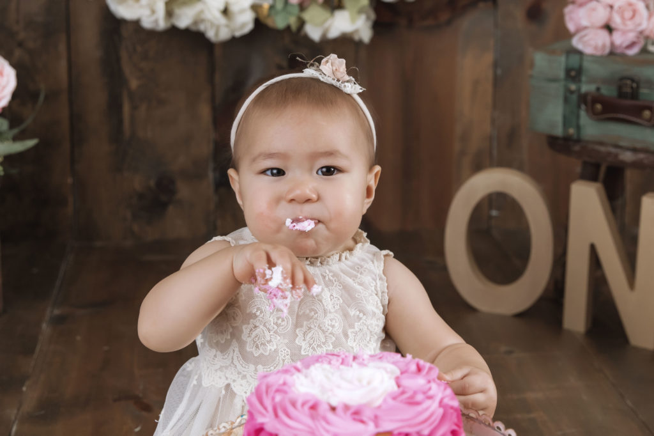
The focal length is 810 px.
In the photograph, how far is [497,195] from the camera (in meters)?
2.98

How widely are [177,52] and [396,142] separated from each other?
2.66ft

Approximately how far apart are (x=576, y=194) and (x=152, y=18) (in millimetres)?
1281

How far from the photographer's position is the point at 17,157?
8.69 ft

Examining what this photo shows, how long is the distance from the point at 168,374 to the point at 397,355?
1123mm

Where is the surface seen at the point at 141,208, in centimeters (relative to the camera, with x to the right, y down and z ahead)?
(-63, -3, 278)

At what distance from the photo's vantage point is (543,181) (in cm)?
289

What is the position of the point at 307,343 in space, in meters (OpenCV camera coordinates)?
(-0.03, 0.19, 1.22)

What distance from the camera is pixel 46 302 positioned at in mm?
2279

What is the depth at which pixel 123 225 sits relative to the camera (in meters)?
2.79

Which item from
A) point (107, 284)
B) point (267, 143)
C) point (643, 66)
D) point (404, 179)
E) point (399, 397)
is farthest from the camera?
point (404, 179)

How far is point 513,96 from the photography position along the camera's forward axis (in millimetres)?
2838

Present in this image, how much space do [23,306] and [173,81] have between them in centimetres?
88

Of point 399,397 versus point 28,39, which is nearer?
point 399,397

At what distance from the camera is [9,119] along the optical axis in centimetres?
257

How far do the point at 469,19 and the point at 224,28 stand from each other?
2.86 ft

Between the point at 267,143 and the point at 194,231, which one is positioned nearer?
the point at 267,143

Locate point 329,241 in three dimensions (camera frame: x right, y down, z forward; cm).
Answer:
(0, 3, 117)

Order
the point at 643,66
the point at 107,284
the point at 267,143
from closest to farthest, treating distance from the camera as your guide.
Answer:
the point at 267,143, the point at 643,66, the point at 107,284

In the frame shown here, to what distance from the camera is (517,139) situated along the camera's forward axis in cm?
287

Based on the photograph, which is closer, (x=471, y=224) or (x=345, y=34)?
(x=345, y=34)

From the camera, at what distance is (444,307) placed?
229cm

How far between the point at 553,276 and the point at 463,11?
0.94m
